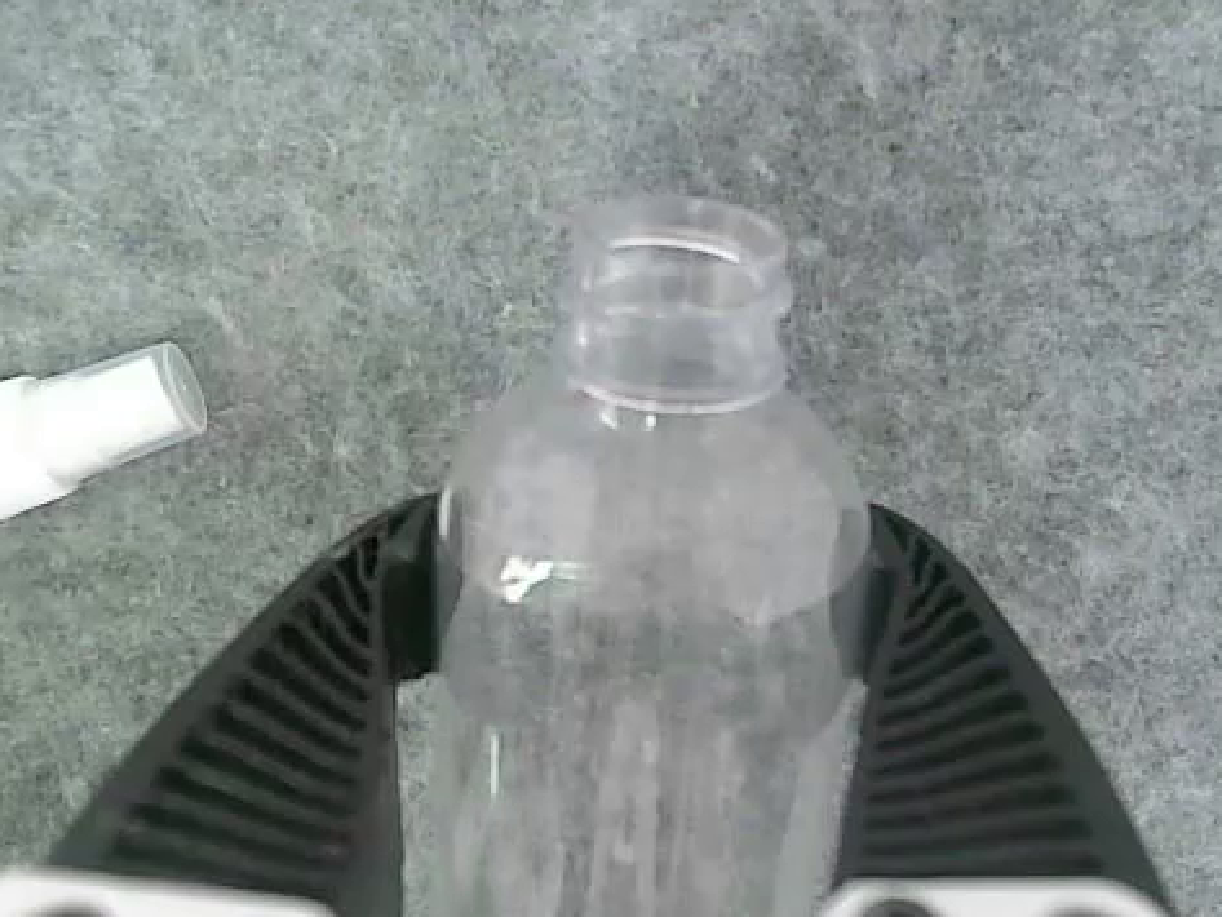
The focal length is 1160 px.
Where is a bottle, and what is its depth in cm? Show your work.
Pixel: (654, 528)
Endpoints: (440, 579), (861, 589)
Size in the image = sqrt((861 - 440)**2 + (589 - 579)**2) = 421 px
Physical size ~ 4.4 cm
Distance from the camera = focal length * physical size / size in the image = 1160 * 4.4 / 421 = 12.1 cm
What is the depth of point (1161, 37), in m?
0.230
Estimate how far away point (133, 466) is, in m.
0.216
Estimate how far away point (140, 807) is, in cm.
8.4
